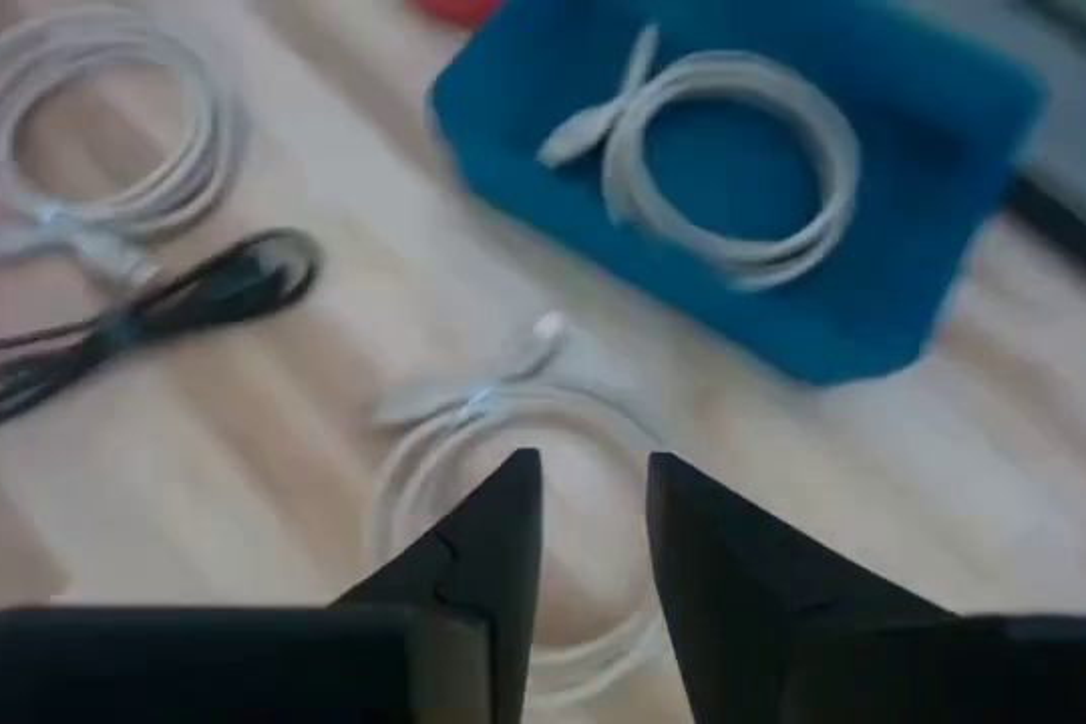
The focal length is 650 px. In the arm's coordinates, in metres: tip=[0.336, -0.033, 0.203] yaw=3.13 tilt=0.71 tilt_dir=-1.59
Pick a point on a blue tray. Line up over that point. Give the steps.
Blue tray: pixel (938, 101)
Going straight down, the gripper lands at: (555, 558)
Error right in the image ≈ 0.211 m
Error up in the image ≈ 0.238 m
Image right, in the arm's axes = (cos(yaw), sin(yaw)) = (cos(3.13), sin(3.13)) = (-1.000, 0.012)
Image up, in the arm's axes = (-sin(yaw), cos(yaw)) = (-0.012, -1.000)
Move = error right × image right + error up × image up = 0.211 × (-1.000, 0.012) + 0.238 × (-0.012, -1.000) = (-0.214, -0.235) m
Target = tip + move = (0.336, -0.033) + (-0.214, -0.235) = (0.122, -0.268) m
Length of the move = √((-0.214)² + (-0.235)²) = 0.318 m
Lined up to begin with (within 0.02 m)? 0.318 ≥ 0.02, so no
